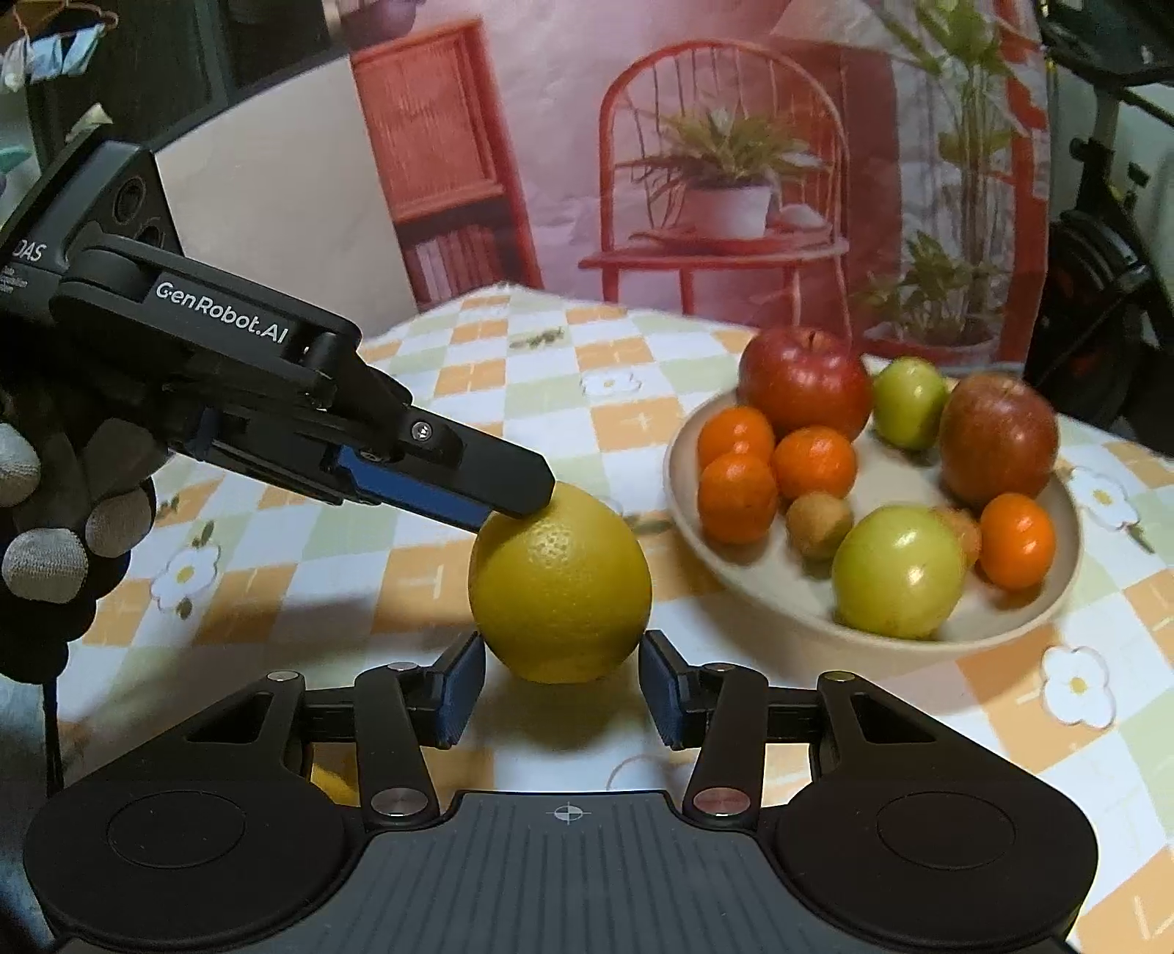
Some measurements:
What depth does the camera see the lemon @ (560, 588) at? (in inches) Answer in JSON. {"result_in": 5.1}
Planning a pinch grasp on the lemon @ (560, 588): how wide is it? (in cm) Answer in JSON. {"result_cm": 4.7}
